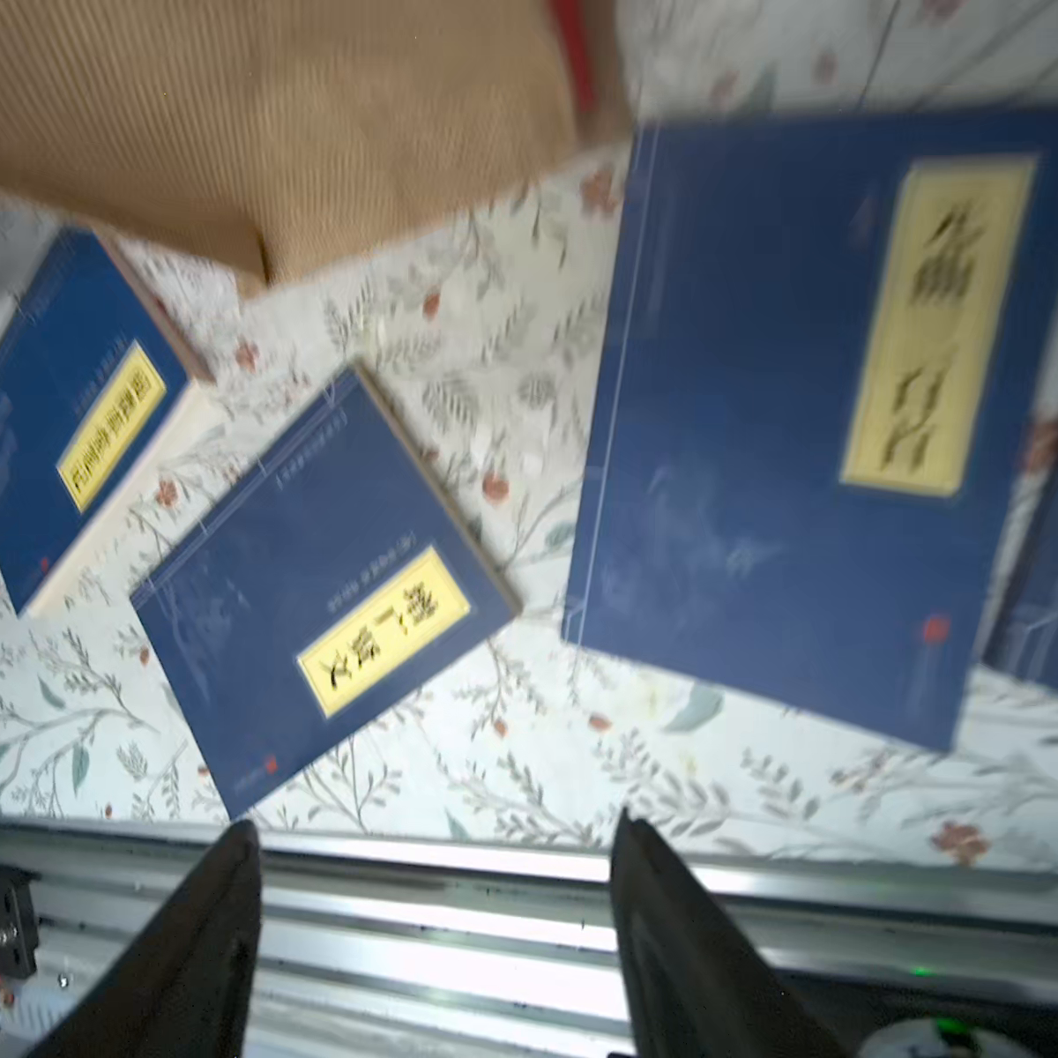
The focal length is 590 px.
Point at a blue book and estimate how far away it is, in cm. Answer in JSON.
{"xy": [327, 589], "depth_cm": 29.1}
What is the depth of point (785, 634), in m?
0.22
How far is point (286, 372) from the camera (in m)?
0.30
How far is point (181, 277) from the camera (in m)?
0.32
